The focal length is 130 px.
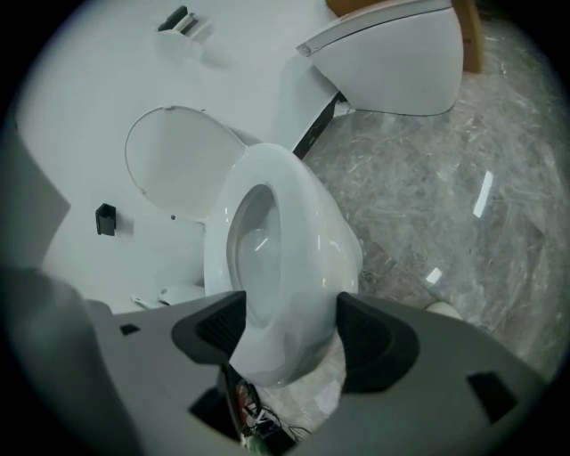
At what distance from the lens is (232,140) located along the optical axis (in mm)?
352

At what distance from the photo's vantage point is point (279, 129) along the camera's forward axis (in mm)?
717

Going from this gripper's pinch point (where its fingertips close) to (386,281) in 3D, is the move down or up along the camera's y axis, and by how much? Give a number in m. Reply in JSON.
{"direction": "down", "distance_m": 0.133}

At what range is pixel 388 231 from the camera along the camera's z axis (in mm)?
414

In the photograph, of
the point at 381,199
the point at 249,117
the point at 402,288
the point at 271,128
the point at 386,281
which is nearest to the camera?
the point at 402,288

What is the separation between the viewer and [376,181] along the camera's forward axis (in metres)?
0.48

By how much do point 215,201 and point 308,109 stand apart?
82.0 centimetres

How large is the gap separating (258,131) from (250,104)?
0.520 ft

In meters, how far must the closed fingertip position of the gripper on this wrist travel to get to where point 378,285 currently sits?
0.45

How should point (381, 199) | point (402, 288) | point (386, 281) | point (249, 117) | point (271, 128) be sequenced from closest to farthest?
point (402, 288)
point (386, 281)
point (381, 199)
point (249, 117)
point (271, 128)

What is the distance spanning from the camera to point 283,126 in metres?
0.71

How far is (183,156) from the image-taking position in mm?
332

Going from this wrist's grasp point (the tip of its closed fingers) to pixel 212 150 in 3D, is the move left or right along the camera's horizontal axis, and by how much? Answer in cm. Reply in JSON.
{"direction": "left", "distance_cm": 22.9}

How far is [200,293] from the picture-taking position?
81.3cm

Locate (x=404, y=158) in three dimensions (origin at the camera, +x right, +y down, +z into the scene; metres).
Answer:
(0.465, -0.273, 0.405)

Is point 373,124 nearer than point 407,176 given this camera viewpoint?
No

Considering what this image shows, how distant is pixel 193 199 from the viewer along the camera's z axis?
0.40m

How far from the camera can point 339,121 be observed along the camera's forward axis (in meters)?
0.72

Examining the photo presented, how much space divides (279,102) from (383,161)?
654 mm

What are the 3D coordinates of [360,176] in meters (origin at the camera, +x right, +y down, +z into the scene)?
(0.322, -0.227, 0.545)

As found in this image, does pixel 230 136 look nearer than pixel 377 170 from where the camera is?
Yes

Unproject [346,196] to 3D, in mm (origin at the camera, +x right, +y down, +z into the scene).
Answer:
(260, -139, 577)

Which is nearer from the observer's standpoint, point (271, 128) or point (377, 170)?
point (377, 170)

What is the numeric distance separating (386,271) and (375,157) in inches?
19.02

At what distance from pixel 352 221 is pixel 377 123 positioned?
0.55 m

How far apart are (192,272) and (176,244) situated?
13.31 inches

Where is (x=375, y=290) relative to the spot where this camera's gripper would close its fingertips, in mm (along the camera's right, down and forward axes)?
(309, 170, 290)
